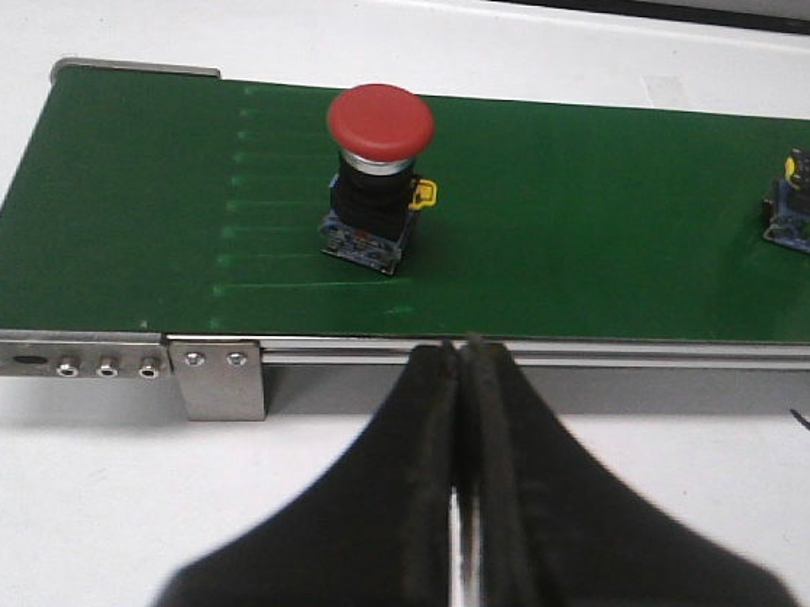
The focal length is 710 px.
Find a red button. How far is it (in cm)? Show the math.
Position in the image: (377, 120)
Edge pixels: (328, 123), (433, 123)
Apparent size = 433 - 328 = 105 px
Actual size ≈ 3.9 cm
Distance = focal length * actual size / apparent size = 710 * 3.9 / 105 = 26.4 cm
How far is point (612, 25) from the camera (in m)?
0.569
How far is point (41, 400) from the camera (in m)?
0.316
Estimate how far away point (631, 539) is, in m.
0.066
